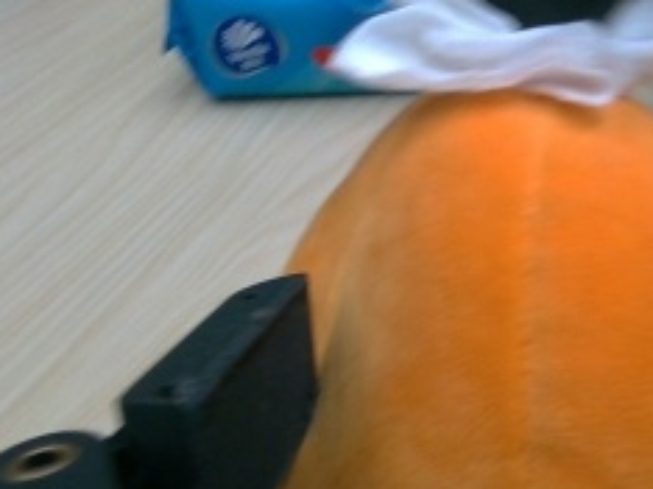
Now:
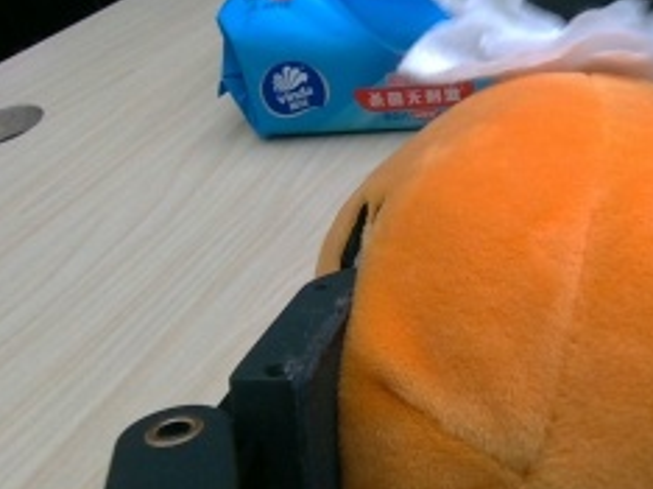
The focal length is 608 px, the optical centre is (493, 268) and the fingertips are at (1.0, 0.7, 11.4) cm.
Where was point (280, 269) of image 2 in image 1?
[232, 241]
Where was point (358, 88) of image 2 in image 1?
[317, 46]
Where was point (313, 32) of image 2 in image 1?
out of view
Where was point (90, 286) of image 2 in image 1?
[22, 256]
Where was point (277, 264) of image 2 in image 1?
[229, 235]
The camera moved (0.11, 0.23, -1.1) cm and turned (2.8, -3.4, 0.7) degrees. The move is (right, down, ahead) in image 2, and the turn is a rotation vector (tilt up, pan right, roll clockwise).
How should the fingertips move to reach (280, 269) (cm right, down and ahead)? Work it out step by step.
In image 1: (232, 241)
Lens distortion: small
With the camera's turn undone = (232, 241) rotated by (-2.8, 3.4, -0.7) degrees = (274, 274)
Parallax in x = 274 - 280 = -6 px, too small to triangulate
Depth by eye ≈ 26.1 cm
Right of the camera = (x - centre x) · depth / focal length = (280 - 493) · 26.1 / 608 = -9.1 cm
Down from the camera = (y - centre y) · depth / focal length = (269 - 268) · 26.1 / 608 = 0.0 cm
Offset = (right, down, depth) - fingertips = (-9.1, 0.0, 26.1) - (1.0, 0.7, 11.4) = (-10.1, -0.7, 14.7) cm
Would closing now pinch that exact spot? no
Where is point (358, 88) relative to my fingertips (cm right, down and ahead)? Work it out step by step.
In image 1: (317, 46)
Lens distortion: small
With the camera's turn undone = (317, 46) rotated by (-2.8, 3.4, -0.7) degrees = (356, 84)
Parallax in y = 84 - 88 = -4 px, too small to triangulate
Depth by eye ≈ 30.6 cm
Right of the camera = (x - centre x) · depth / focal length = (358 - 493) · 30.6 / 608 = -6.8 cm
Down from the camera = (y - centre y) · depth / focal length = (88 - 268) · 30.6 / 608 = -9.1 cm
Offset = (right, down, depth) - fingertips = (-6.8, -9.1, 30.6) - (1.0, 0.7, 11.4) = (-7.8, -9.8, 19.2) cm
Would closing now pinch that exact spot? no
